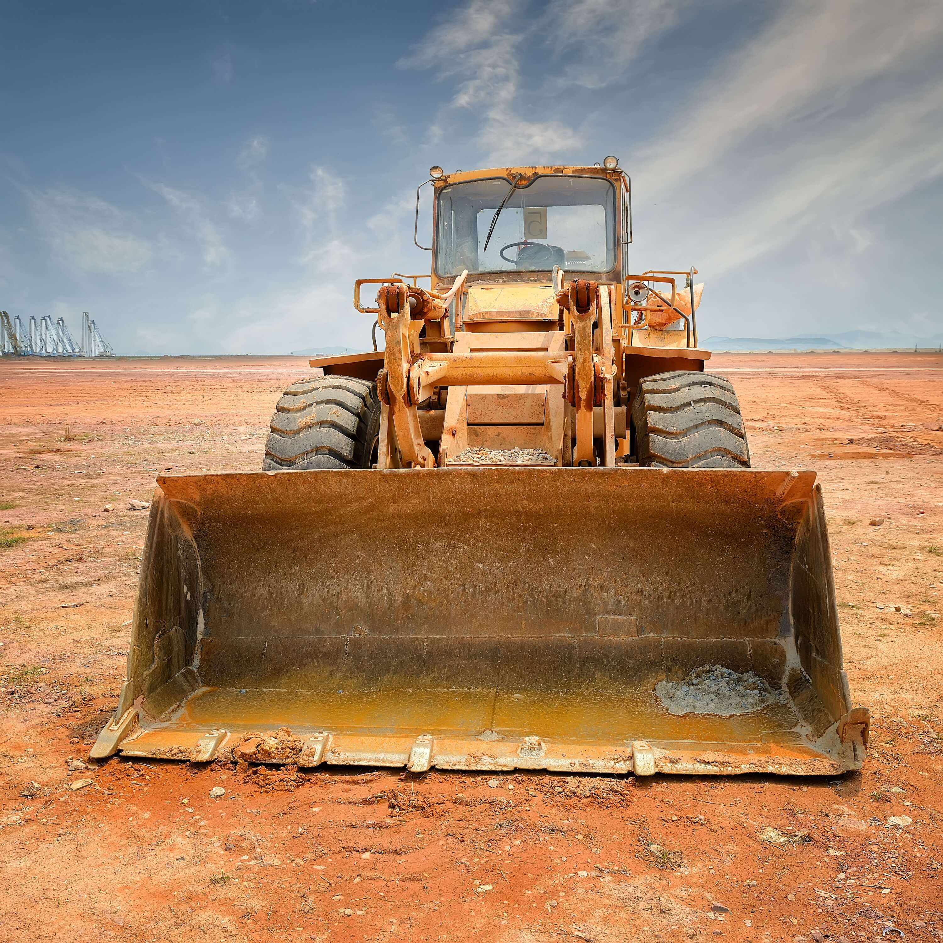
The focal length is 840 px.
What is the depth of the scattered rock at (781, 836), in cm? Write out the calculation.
Edge pixels: (759, 834), (810, 839)
Physical size ≈ 16.6 cm
Apparent size = √((810 − 759)² + (839 − 834)²) = 51 px
Distance = focal length × physical size ÷ apparent size = 840 × 16.6 ÷ 51 = 273.4 cm
